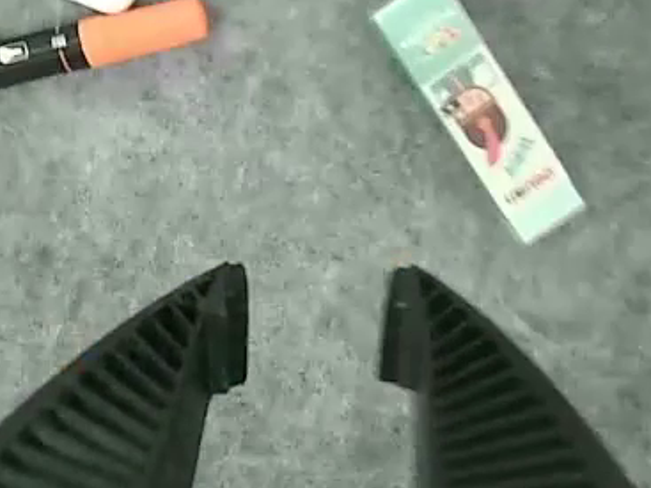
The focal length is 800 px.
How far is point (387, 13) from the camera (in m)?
0.16
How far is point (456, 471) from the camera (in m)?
0.09
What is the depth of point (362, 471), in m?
0.19
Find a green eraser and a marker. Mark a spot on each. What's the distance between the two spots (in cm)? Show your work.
Green eraser: at (433, 38), depth ≈ 16.1 cm
Marker: at (98, 41), depth ≈ 16.2 cm
Difference in the image plane ≈ 6.8 cm
Depth difference = 16.2 − 16.1 = 0.1 cm
Total distance = √(difference in the image plane² + depth difference²) = √(6.8² + 0.1²) = 6.8 cm
